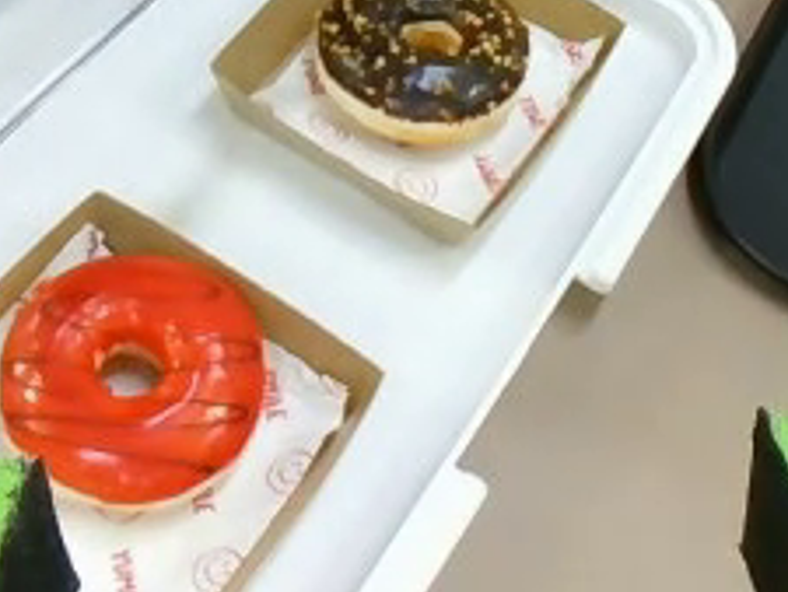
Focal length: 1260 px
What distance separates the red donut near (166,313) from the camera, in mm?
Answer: approximately 434 millimetres
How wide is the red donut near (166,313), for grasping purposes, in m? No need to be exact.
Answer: approximately 0.09 metres
